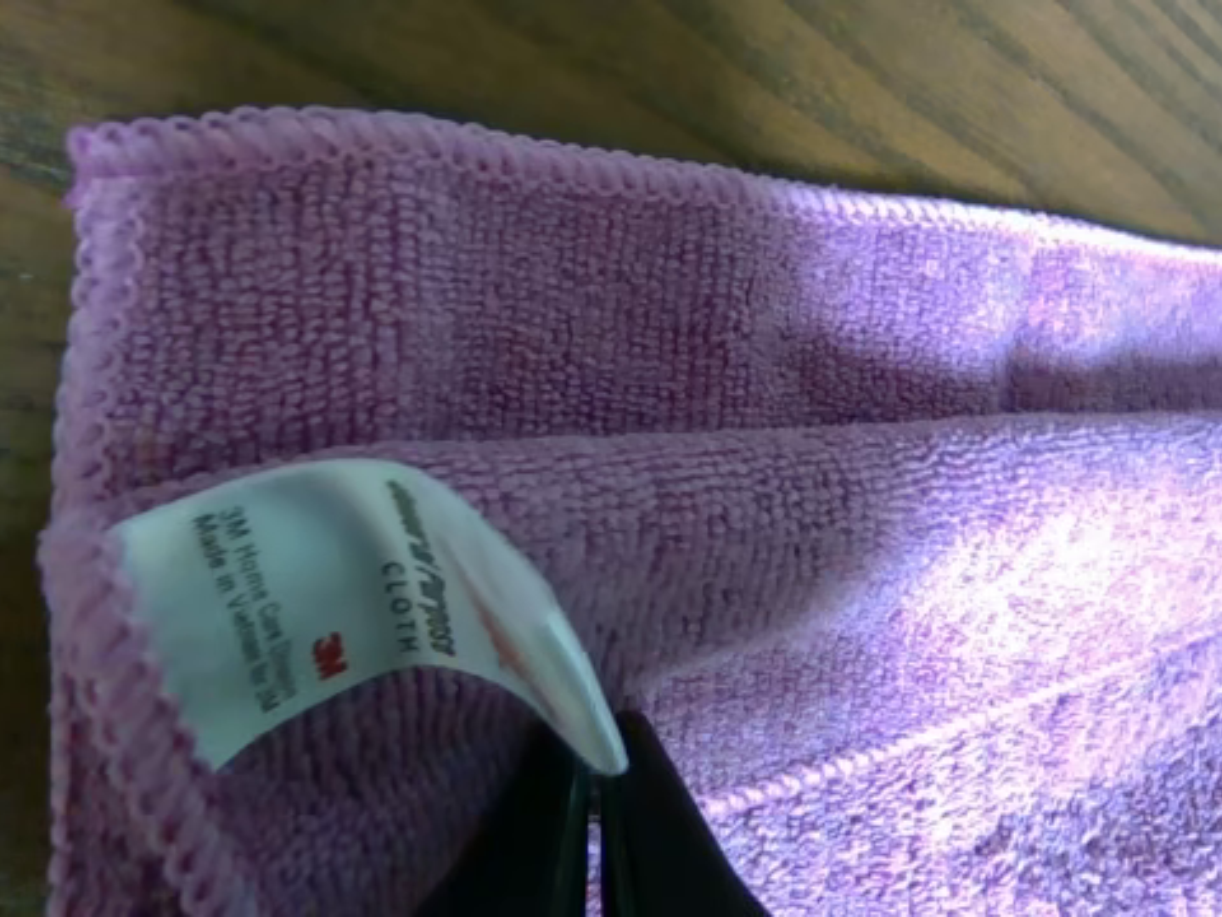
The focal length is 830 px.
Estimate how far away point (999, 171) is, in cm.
12.8
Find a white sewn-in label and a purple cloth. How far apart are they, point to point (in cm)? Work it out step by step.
White sewn-in label: pixel (322, 574), depth ≈ 7.4 cm
Purple cloth: pixel (927, 462), depth ≈ 10.5 cm
Gap across the image ≈ 6.8 cm
Depth gap = 10.5 − 7.4 = 3.1 cm
Straight-line distance = √(gap across the image² + depth gap²) = √(6.8² + 3.1²) = 7.5 cm
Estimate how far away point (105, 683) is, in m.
0.067
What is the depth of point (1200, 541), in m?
0.143
